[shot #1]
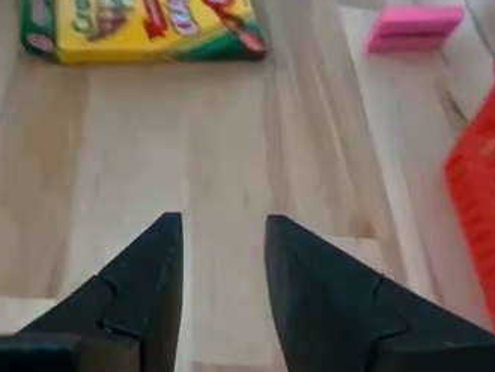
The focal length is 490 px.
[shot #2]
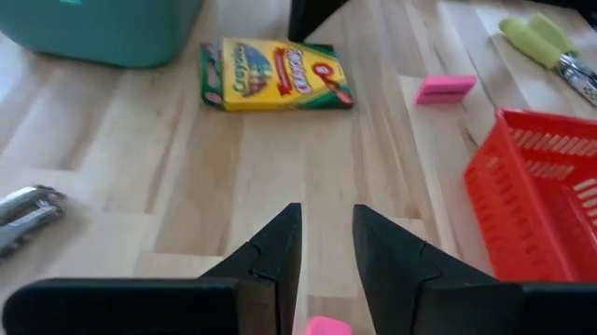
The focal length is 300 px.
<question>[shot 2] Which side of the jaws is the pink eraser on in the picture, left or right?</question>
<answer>right</answer>
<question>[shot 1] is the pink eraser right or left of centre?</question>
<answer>right</answer>
